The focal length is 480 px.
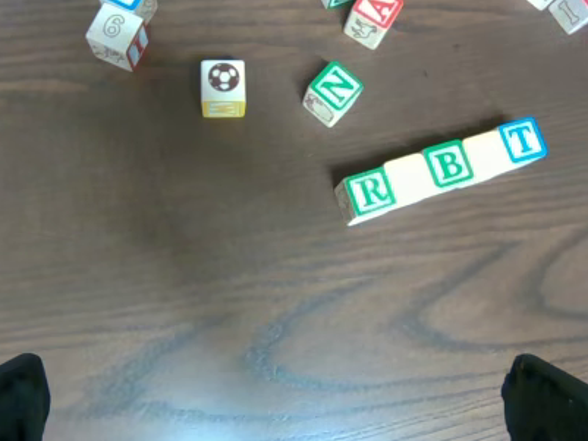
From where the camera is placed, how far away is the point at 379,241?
34.8cm

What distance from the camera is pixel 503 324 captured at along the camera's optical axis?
0.35 metres

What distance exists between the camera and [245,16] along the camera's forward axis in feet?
1.20

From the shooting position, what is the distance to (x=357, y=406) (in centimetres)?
32.5

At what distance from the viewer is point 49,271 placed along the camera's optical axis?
0.31 metres

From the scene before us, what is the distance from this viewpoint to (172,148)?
33.9 centimetres

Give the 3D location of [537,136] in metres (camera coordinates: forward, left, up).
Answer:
(0.348, -0.174, 0.060)

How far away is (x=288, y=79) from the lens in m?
0.36

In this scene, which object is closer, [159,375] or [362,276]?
[159,375]

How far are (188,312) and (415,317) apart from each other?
0.16 m

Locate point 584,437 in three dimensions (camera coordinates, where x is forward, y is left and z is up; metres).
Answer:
(0.070, -0.042, -0.031)

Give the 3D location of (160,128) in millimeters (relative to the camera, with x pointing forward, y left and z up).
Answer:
(340, 97, 67)

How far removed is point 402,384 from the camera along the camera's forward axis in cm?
33.3

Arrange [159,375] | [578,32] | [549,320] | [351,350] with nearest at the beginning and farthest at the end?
[159,375]
[351,350]
[549,320]
[578,32]

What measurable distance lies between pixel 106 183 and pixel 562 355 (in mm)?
349

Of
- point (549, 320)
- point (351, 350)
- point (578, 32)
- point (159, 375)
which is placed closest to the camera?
point (159, 375)

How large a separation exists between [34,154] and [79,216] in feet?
0.18

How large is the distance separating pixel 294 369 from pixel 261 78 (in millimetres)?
213

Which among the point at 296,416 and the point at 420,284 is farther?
the point at 420,284

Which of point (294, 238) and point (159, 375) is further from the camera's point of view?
point (294, 238)

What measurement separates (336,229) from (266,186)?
0.194 feet

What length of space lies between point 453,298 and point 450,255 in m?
0.03

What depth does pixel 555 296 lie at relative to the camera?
14.20 inches
